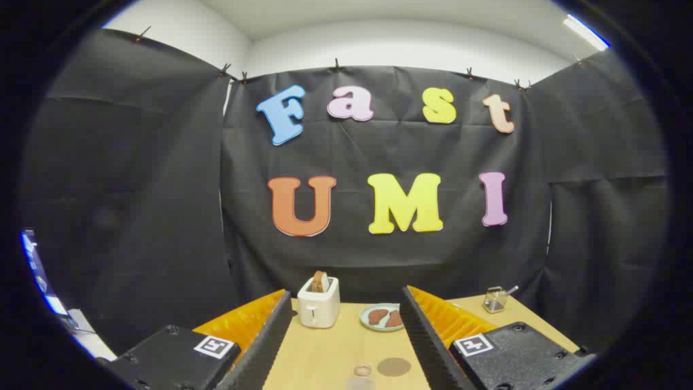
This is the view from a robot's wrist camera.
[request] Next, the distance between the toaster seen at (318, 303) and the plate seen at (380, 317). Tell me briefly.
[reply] Approximately 0.276 meters.
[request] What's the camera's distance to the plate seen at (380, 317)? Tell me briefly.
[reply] Approximately 0.746 meters.
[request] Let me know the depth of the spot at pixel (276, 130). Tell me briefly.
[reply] Somewhere near 1.058 meters.
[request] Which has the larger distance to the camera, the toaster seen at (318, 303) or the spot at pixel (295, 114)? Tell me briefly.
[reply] The spot at pixel (295, 114) is deeper.
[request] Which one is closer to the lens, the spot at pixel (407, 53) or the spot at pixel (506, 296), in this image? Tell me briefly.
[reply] The spot at pixel (506, 296) is nearer.
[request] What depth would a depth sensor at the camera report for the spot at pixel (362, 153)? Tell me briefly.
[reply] It's about 1.028 meters away.
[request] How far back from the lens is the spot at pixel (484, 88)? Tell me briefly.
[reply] The camera is 1.026 meters from the spot at pixel (484, 88).
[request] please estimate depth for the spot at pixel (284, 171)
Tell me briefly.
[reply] It's roughly 1.038 meters from the lens.
